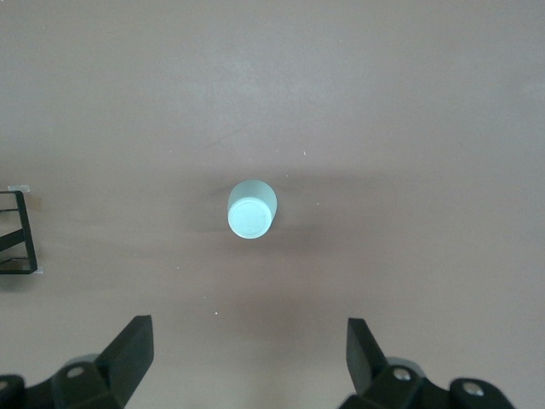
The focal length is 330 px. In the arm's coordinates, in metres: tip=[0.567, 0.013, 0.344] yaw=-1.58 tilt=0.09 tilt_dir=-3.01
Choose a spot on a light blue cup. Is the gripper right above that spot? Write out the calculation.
Light blue cup: pixel (252, 199)
Spot straight below the gripper: (261, 211)
Gap right in the picture ≈ -0.011 m
Gap up in the picture ≈ 0.015 m
Picture right, in the arm's axes = (cos(yaw), sin(yaw)) = (cos(-1.58), sin(-1.58)) = (-0.009, -1.000)
Picture up, in the arm's axes = (-sin(yaw), cos(yaw)) = (1.000, -0.009)
Move = gap right × picture right + gap up × picture up = -0.011 × (-0.009, -1.000) + 0.015 × (1.000, -0.009) = (0.015, 0.011) m
New position = tip + move = (0.567, 0.013) + (0.015, 0.011) = (0.582, 0.024) m
Length of the move = √(0.015² + 0.011²) = 0.019 m
Lined up (within 0.02 m)? 0.019 < 0.02, so yes
